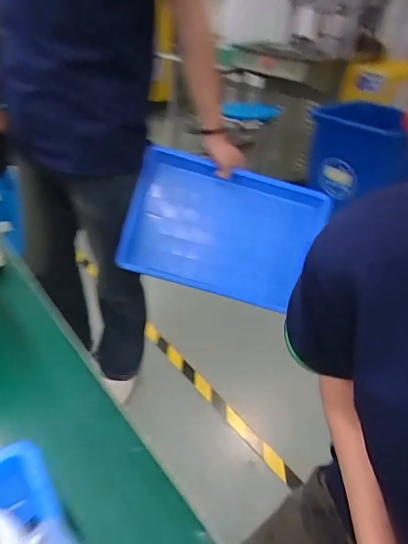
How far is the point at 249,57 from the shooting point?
212.7cm

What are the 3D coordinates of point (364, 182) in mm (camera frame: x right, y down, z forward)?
(747, -414, 1868)

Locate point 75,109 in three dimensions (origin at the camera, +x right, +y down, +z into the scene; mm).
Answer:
(-250, -314, 779)

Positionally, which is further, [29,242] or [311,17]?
[311,17]

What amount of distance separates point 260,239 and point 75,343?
571 mm

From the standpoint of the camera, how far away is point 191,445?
3.902 ft

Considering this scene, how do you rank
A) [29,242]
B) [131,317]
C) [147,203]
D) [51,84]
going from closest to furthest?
1. [51,84]
2. [147,203]
3. [29,242]
4. [131,317]

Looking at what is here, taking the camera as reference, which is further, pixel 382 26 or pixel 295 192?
pixel 382 26

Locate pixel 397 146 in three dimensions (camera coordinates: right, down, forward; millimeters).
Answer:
(832, -540, 1731)

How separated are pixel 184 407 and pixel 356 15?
208.0 cm

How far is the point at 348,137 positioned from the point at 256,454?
127.7 centimetres

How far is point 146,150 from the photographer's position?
35.25 inches

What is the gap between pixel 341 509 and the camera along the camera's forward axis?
1.903 ft

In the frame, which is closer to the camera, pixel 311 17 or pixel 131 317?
pixel 131 317

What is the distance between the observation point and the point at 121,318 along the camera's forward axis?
1167 mm

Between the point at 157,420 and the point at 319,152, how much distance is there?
1.263m

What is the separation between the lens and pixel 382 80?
2.075 metres

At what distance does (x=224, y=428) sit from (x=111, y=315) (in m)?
0.498

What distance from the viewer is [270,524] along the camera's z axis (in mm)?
539

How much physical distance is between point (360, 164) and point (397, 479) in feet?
5.544

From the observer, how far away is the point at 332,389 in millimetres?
454

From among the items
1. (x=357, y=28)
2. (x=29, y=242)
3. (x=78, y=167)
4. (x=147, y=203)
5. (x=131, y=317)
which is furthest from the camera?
(x=357, y=28)

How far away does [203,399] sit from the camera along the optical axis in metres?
1.313
